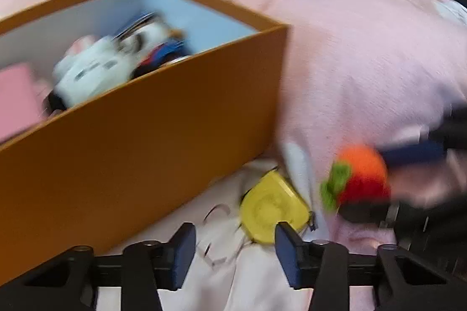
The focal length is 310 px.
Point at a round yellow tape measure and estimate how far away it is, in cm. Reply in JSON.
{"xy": [271, 203], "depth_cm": 25.2}
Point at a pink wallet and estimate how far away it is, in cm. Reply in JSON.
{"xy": [2, 104], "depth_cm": 22.2}
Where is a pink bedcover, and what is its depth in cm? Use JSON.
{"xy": [383, 53], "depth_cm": 22.1}
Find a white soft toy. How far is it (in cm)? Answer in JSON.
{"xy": [86, 74], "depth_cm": 24.5}
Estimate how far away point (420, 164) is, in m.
0.191
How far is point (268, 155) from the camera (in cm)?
28.5
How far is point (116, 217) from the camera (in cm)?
18.9
